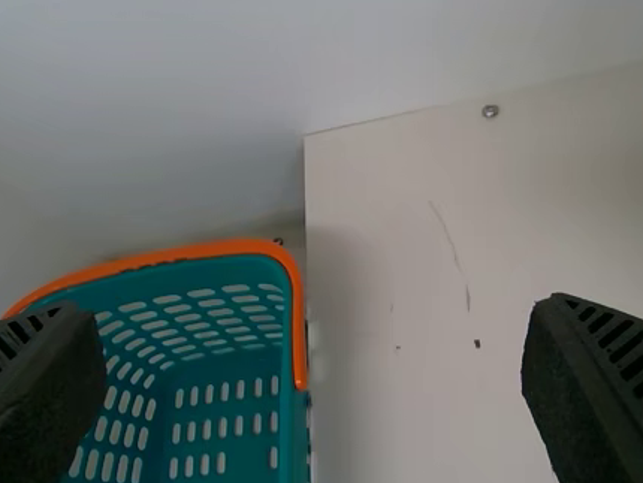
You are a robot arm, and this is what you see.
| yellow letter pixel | Not in frame |
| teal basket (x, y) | (298, 340) |
